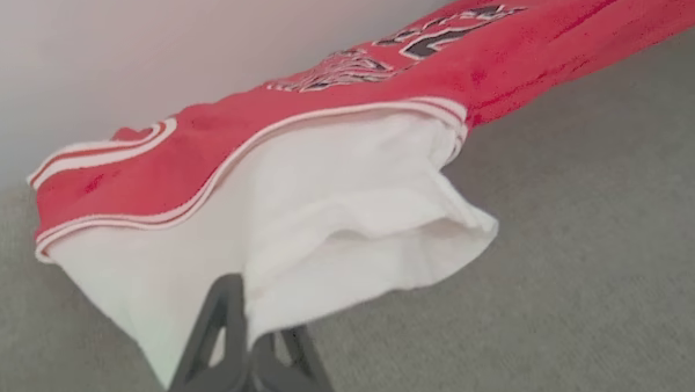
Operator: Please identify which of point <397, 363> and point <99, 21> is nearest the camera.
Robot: Point <397, 363>.
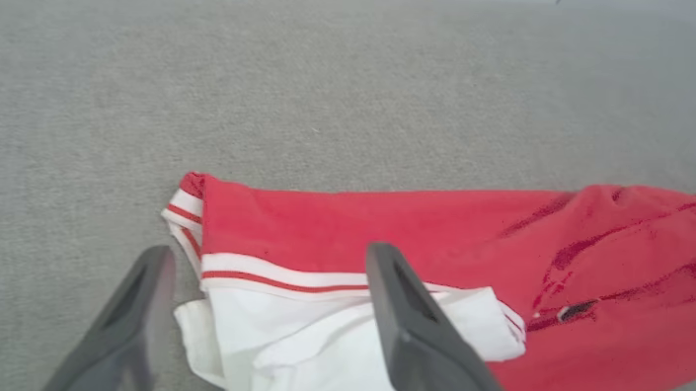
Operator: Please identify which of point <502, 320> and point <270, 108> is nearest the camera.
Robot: Point <502, 320>.
